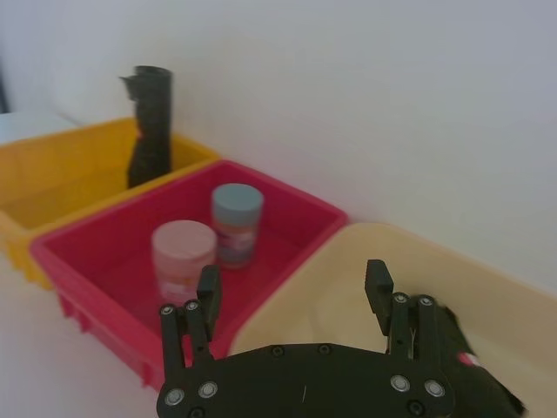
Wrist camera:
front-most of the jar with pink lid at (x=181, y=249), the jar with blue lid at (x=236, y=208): jar with pink lid
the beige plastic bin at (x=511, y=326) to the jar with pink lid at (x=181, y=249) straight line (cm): 30.0
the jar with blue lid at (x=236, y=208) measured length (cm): 8.6
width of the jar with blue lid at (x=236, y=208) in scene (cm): 4.4
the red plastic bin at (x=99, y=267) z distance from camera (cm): 31.6
